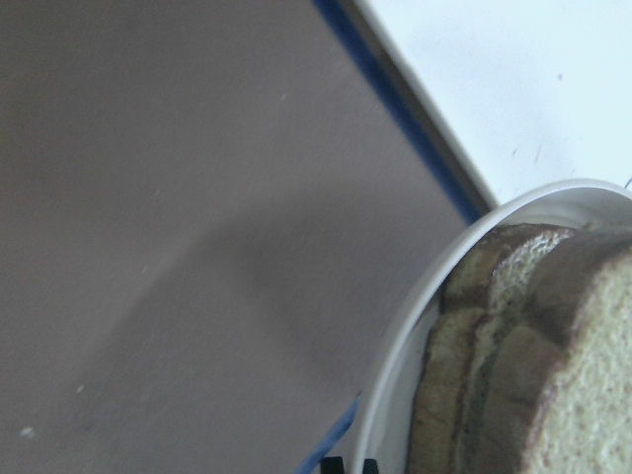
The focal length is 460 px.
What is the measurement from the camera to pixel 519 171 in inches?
9.84

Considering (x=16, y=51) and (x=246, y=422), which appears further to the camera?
(x=246, y=422)

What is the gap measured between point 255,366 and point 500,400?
11.9 cm

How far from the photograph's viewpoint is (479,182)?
0.240 metres

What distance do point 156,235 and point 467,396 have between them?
0.420 ft

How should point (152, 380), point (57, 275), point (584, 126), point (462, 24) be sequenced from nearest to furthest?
point (57, 275) → point (152, 380) → point (462, 24) → point (584, 126)

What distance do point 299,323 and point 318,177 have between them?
0.227 ft

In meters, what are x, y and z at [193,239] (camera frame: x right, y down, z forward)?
(-0.051, 0.000, 0.190)

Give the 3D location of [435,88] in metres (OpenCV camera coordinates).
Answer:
(0.057, -0.072, 0.218)

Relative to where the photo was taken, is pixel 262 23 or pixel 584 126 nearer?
pixel 262 23

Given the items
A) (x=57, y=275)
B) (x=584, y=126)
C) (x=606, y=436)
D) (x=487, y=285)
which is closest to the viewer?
(x=606, y=436)

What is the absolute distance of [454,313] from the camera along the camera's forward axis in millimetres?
156

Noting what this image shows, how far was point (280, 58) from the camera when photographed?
18.9 centimetres

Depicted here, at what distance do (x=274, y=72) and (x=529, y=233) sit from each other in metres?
0.117

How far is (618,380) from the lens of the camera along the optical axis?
126mm

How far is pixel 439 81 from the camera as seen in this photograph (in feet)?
0.716

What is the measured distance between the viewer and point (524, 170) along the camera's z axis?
251 millimetres

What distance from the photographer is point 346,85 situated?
203 millimetres

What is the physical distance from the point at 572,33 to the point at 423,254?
5.69 inches

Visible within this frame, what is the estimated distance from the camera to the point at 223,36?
0.586 feet

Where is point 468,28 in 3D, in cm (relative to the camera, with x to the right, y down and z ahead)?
(7.2, -10.1, 21.9)

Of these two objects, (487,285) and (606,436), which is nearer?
(606,436)

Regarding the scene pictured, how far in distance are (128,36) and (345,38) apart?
0.087 meters
